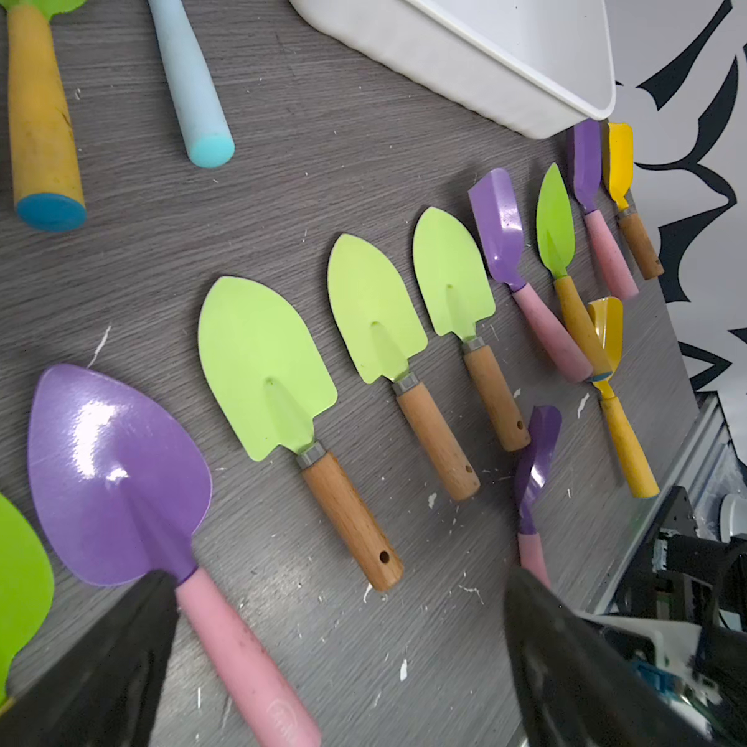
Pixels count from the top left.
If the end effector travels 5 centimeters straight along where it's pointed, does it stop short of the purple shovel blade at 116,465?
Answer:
yep
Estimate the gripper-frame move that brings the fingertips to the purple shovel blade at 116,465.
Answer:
left 0.100 meters / down 0.041 meters / forward 0.091 meters
